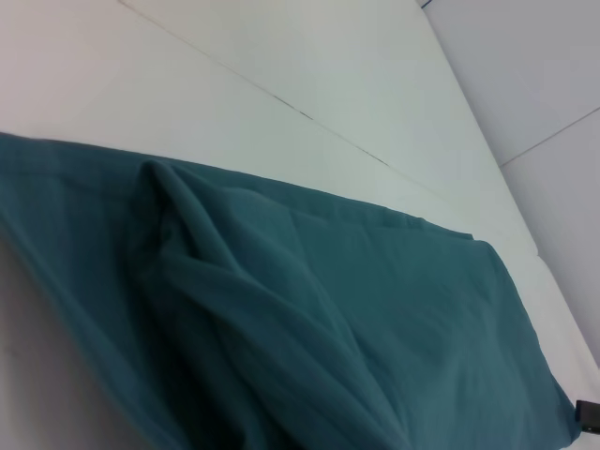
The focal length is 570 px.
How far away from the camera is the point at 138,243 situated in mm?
252

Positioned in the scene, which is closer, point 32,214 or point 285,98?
point 32,214

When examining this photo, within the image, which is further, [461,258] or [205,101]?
[461,258]

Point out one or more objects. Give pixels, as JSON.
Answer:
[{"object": "shirt", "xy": [327, 320]}]

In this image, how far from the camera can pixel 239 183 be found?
34.4 centimetres

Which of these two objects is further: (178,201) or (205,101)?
(205,101)

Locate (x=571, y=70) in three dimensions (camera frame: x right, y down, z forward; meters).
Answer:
(0.455, -0.260, 0.947)

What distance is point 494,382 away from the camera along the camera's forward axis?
0.43 metres

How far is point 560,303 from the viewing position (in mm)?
826

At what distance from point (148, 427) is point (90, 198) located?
9.9cm

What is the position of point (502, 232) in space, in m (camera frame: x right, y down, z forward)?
(0.282, 0.004, 0.780)

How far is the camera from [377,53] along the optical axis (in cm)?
74.5

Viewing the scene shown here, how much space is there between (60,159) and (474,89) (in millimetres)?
940

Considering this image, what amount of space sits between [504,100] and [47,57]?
892 mm

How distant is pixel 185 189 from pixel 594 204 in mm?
813

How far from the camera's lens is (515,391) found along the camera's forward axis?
1.503 feet

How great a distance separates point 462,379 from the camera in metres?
0.40

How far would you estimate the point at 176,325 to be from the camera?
0.794 feet
